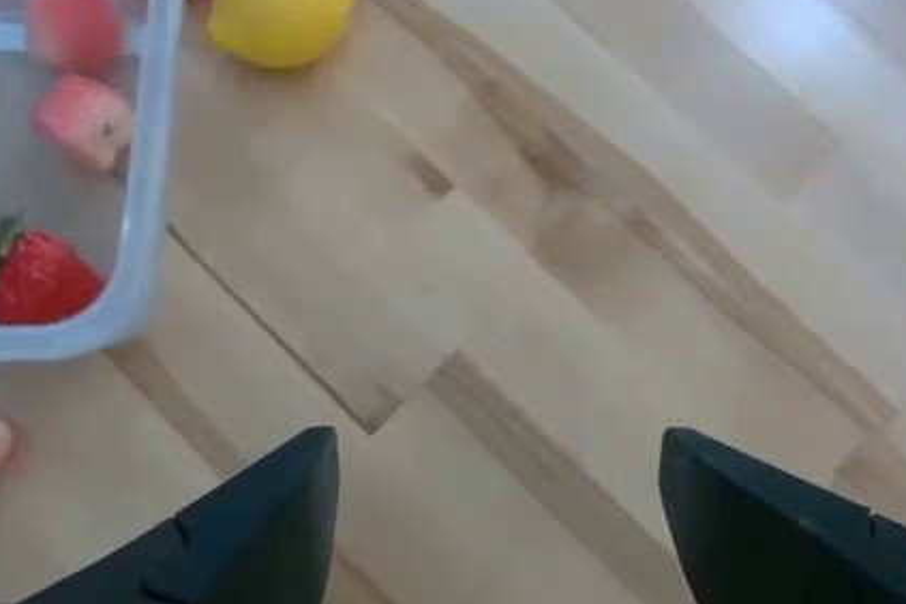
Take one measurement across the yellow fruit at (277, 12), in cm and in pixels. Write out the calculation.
True size ≈ 4.8 cm
Endpoints: (208, 12), (350, 12)
Size in pixels = 350 - 208 = 142 px
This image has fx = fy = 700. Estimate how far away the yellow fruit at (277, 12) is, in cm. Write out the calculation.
Depth = focal length * true size / size in pixels = 700 * 4.8 / 142 = 23.7 cm
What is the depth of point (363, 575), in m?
0.227
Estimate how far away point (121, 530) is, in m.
0.222
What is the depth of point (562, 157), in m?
0.269
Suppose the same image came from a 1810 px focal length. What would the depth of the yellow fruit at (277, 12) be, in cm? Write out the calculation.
Depth = focal length * true size / size in pixels = 1810 * 4.8 / 142 = 61.2 cm
